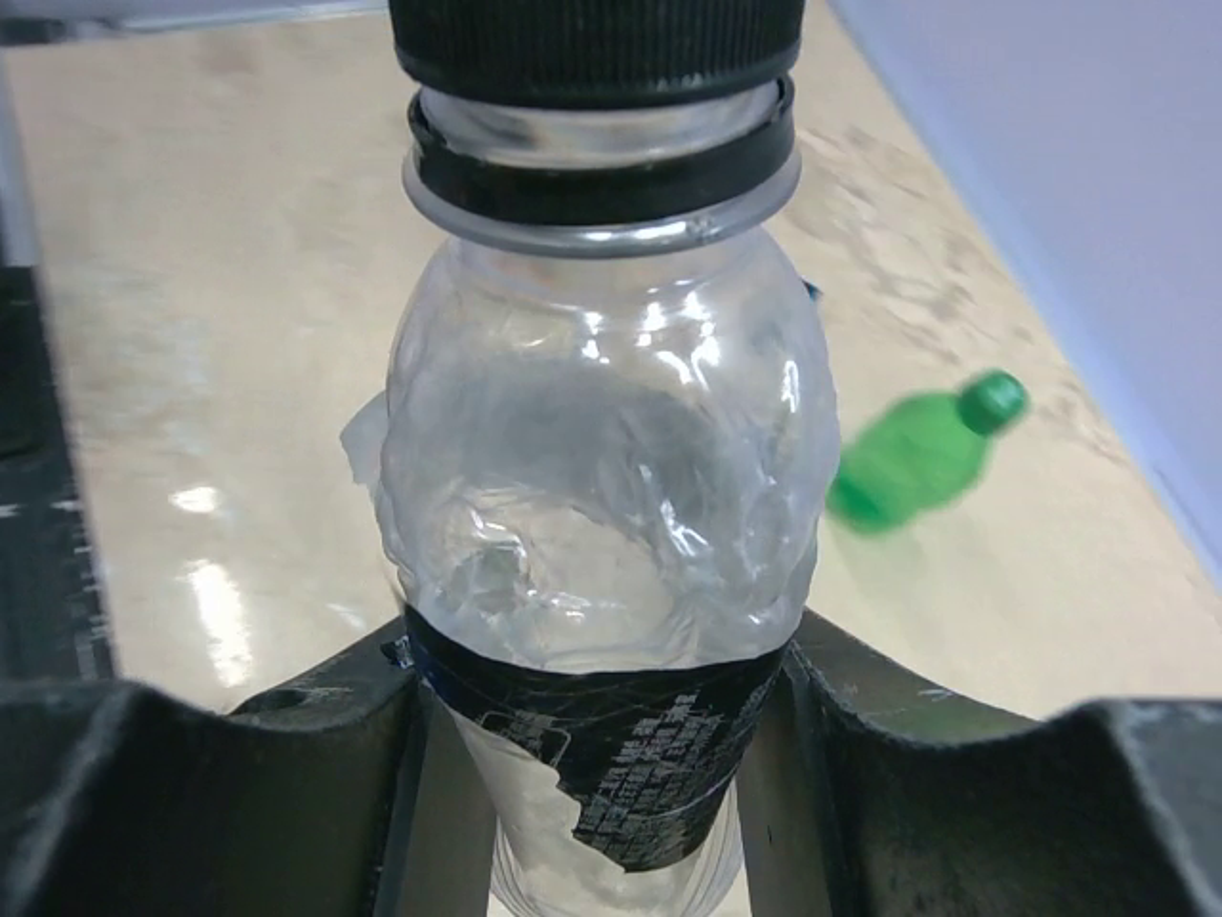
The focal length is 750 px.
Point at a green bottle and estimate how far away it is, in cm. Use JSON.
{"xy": [923, 453], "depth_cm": 42.0}
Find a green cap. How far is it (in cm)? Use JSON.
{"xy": [990, 400], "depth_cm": 37.9}
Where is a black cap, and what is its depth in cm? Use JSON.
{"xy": [503, 52], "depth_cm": 5.4}
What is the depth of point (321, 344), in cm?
49.2
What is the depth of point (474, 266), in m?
0.074
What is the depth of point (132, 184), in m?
0.513
